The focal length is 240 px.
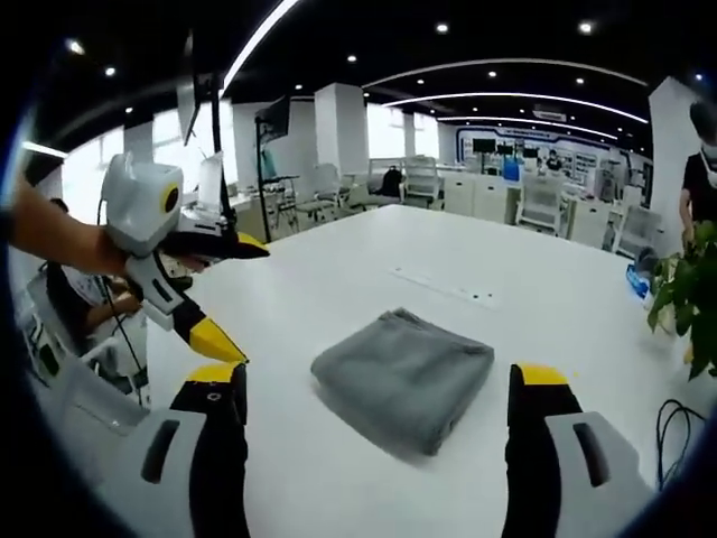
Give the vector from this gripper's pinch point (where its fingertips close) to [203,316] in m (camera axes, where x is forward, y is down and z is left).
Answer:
(0.028, -0.010, 0.150)

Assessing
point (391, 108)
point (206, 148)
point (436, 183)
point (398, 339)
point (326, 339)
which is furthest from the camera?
point (391, 108)

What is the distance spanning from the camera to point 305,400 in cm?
26.1

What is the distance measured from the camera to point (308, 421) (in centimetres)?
23.1

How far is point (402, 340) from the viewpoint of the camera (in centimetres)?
31.2

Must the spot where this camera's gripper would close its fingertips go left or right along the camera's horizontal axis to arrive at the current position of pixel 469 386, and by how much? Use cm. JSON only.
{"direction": "right", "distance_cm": 10.4}

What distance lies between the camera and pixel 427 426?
7.54 inches

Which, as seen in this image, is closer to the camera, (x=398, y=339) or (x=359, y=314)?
(x=398, y=339)

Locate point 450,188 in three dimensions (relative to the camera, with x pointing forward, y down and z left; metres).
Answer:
(2.841, -0.937, -1.026)

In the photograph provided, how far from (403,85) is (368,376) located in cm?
615.9

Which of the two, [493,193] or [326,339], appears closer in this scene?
[326,339]

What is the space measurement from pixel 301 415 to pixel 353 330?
0.177m

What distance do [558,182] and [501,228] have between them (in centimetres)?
189.2

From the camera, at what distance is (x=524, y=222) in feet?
7.102

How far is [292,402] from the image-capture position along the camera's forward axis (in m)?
0.257

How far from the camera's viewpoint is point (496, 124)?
525.3 cm

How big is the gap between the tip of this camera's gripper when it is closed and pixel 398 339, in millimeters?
196

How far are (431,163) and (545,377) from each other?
3319mm

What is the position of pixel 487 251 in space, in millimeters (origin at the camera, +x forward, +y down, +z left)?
(650, -29, -349)

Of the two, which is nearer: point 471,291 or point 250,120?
point 471,291

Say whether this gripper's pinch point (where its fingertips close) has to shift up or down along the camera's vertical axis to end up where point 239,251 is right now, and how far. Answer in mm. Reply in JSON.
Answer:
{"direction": "up", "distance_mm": 68}

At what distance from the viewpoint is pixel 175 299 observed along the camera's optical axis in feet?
0.486

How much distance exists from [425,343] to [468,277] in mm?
285

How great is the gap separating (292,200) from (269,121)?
1985 mm

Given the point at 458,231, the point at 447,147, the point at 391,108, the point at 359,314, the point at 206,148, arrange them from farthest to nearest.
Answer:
the point at 447,147, the point at 391,108, the point at 206,148, the point at 458,231, the point at 359,314

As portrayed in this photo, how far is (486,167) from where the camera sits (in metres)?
5.281

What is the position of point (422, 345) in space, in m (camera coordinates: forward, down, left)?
(0.295, 0.112, -0.068)
